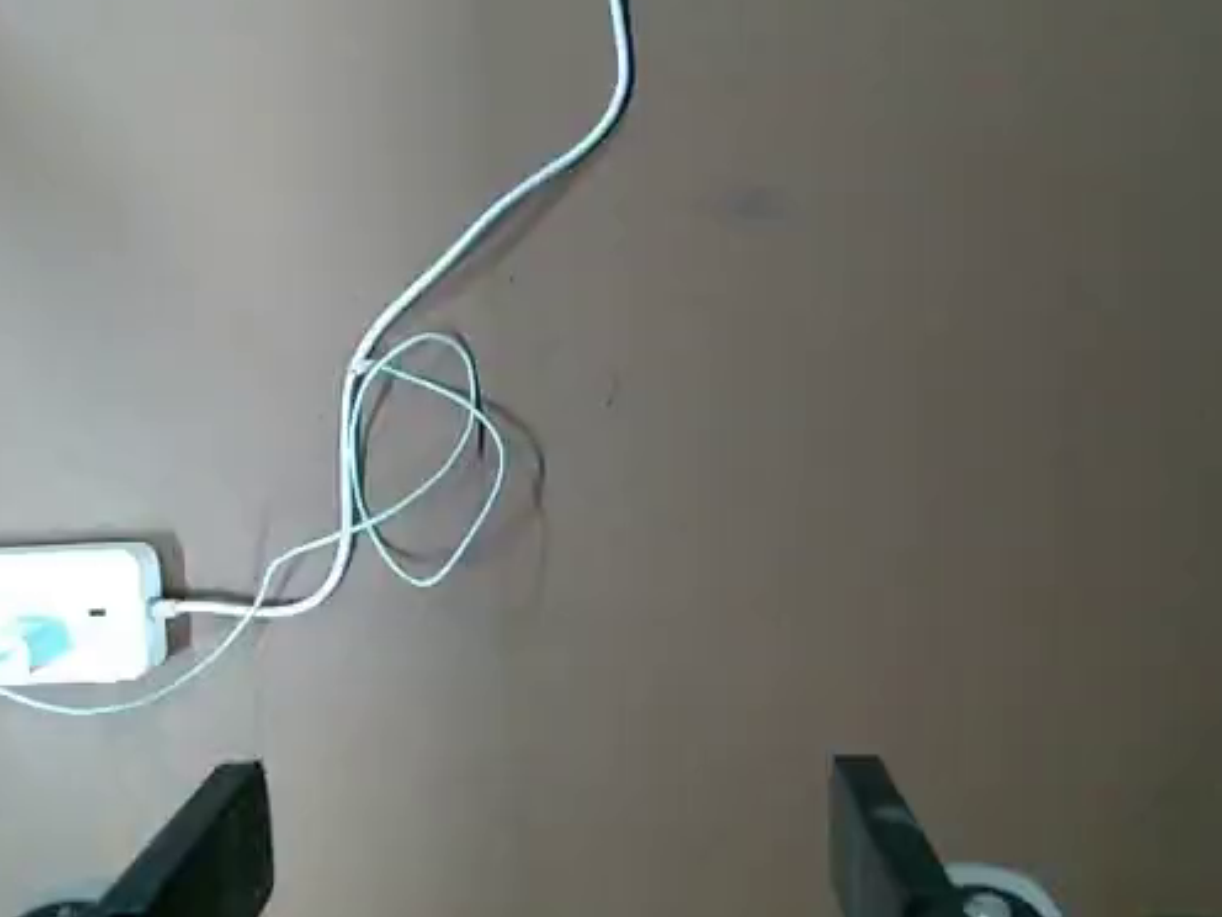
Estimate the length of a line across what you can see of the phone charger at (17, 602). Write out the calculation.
Real size: about 8.9 cm
Opposite edges: (15, 549), (21, 685)
Apparent size = sqrt((21 - 15)^2 + (685 - 549)^2) = 136 px
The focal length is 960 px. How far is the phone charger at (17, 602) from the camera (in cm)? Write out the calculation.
Depth = focal length * real size / apparent size = 960 * 8.9 / 136 = 62.8 cm
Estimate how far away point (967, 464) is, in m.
0.62
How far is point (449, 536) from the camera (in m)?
0.64
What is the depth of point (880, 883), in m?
0.11
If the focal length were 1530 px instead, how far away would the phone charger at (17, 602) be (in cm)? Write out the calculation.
Depth = focal length * real size / apparent size = 1530 * 8.9 / 136 = 100.1 cm
